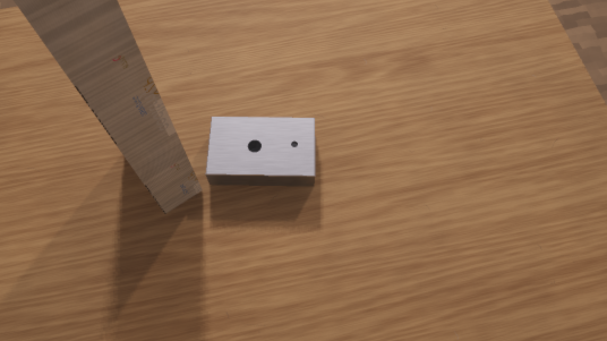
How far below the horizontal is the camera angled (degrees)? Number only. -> 67
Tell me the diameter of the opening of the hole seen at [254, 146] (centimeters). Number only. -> 1
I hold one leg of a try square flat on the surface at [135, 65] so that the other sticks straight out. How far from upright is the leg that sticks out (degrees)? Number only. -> 90
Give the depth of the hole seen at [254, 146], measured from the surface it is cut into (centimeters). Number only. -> 1
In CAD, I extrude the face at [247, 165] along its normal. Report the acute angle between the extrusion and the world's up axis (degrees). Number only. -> 0
